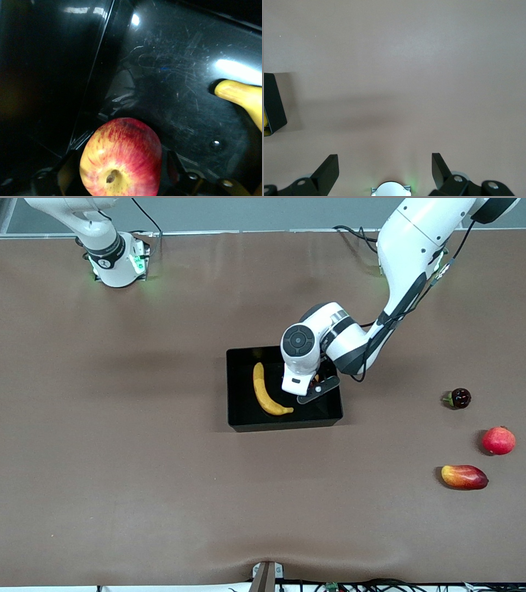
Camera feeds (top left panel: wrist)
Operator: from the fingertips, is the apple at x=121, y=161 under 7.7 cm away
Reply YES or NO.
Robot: YES
